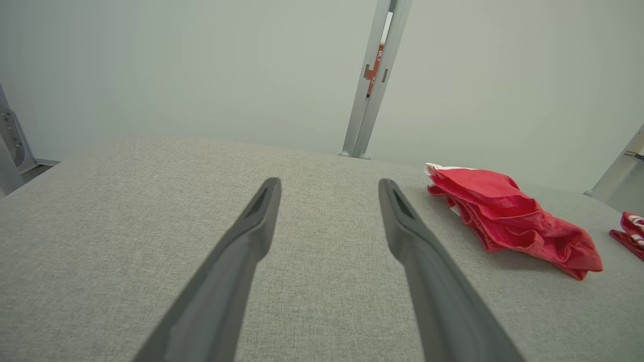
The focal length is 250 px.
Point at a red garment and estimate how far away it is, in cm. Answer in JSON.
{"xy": [513, 225], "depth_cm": 25.8}
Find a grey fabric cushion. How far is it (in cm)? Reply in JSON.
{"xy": [114, 224], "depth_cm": 23.3}
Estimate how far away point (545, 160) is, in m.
0.844
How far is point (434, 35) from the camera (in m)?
0.624
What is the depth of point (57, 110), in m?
0.664
